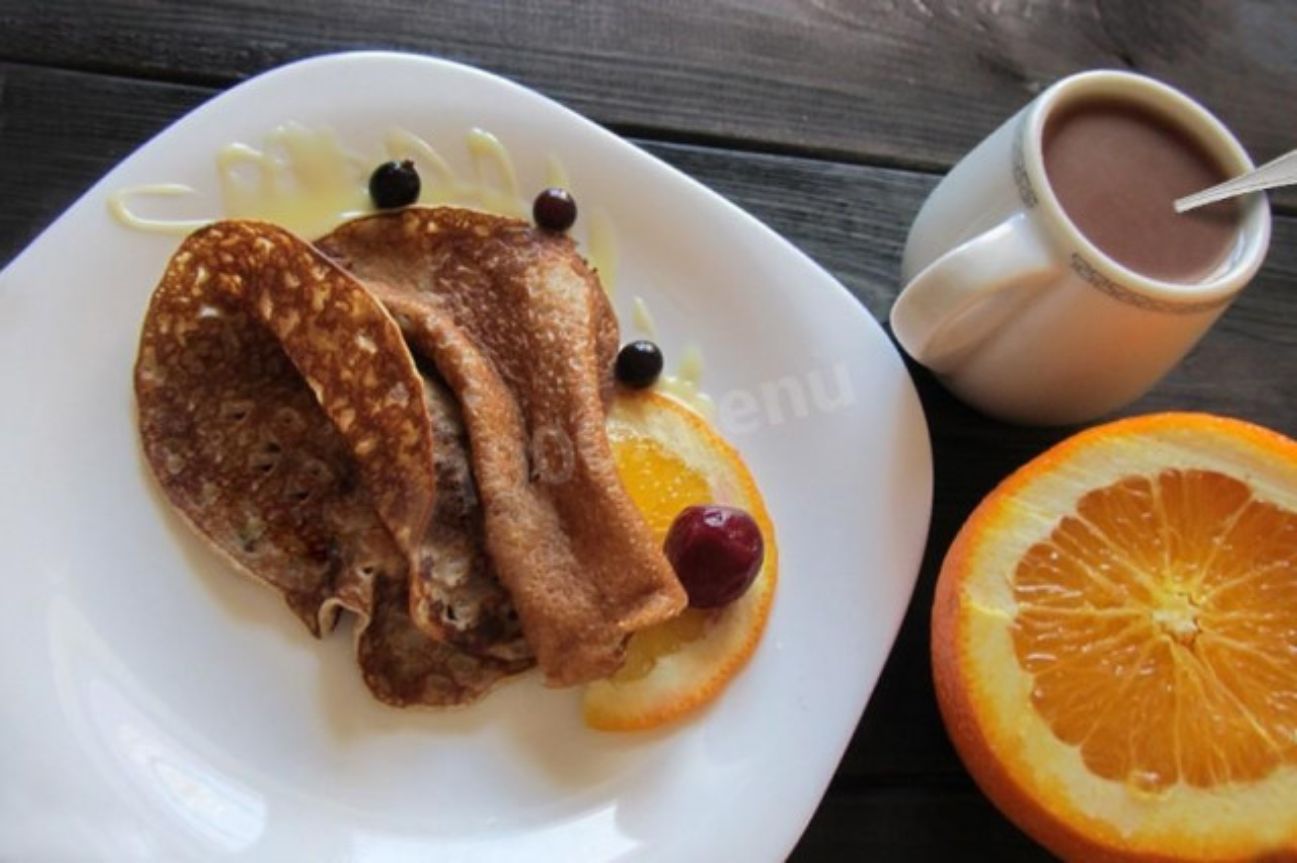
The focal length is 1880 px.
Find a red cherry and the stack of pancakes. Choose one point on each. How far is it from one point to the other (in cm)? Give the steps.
Red cherry: pixel (714, 554), depth ≈ 44.8 cm
Stack of pancakes: pixel (408, 442), depth ≈ 44.3 cm
Gap in the image plane ≈ 7.7 cm
Depth gap = 44.8 - 44.3 = 0.5 cm
Straight-line distance = √(gap in the image plane² + depth gap²) = √(7.7² + 0.5²) = 7.7 cm
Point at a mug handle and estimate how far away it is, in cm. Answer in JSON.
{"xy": [969, 288], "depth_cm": 44.4}
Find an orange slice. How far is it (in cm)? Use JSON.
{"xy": [690, 639], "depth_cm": 45.7}
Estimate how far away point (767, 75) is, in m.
0.540
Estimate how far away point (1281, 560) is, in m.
0.446
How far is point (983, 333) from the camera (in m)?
0.463
